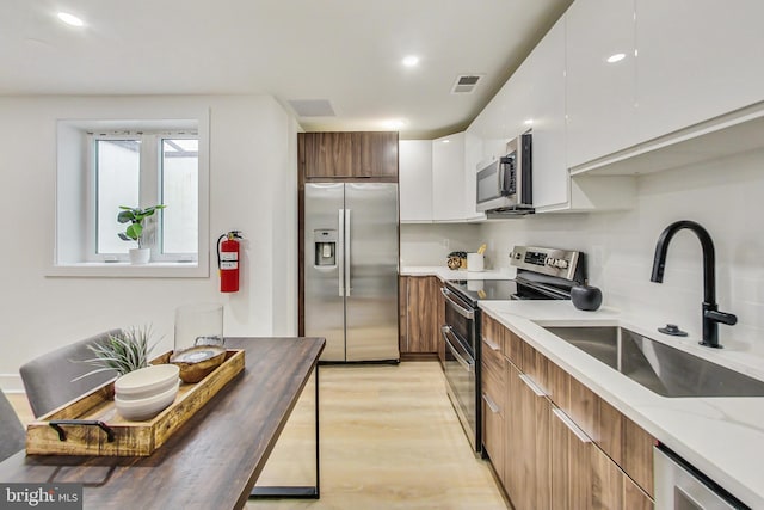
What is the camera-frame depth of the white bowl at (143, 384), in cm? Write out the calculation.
Edge pixels: (114, 391), (179, 372)
Real size parallel to the image plane ≈ 17.0 cm
Size in the image = √((179 - 114)² + (391 - 372)²) = 68 px
Focal length ≈ 330 px
Depth = focal length · real size / size in the image = 330 · 17.0 / 68 = 82.5 cm
